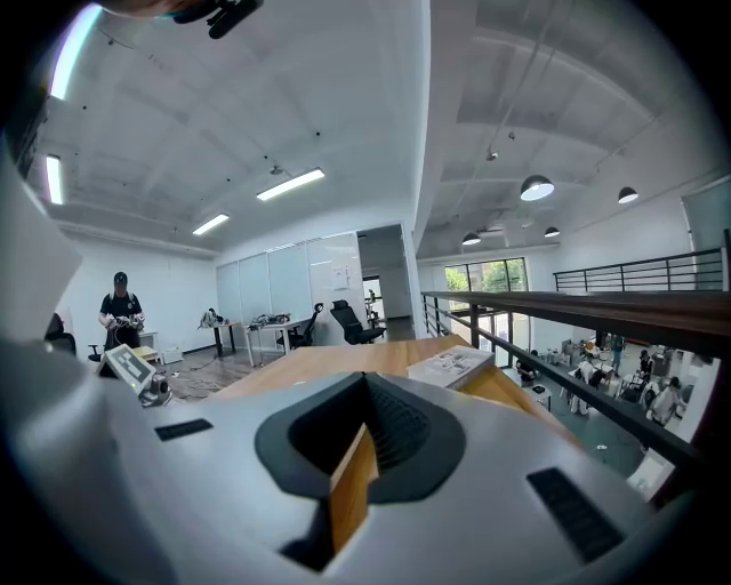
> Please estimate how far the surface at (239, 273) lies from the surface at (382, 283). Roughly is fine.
14 ft
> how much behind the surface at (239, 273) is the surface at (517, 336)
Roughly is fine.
4 ft
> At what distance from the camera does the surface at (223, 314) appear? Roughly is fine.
13 ft
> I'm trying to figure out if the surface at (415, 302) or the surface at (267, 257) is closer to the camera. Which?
The surface at (415, 302)
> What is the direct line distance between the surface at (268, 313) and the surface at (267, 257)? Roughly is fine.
4 ft
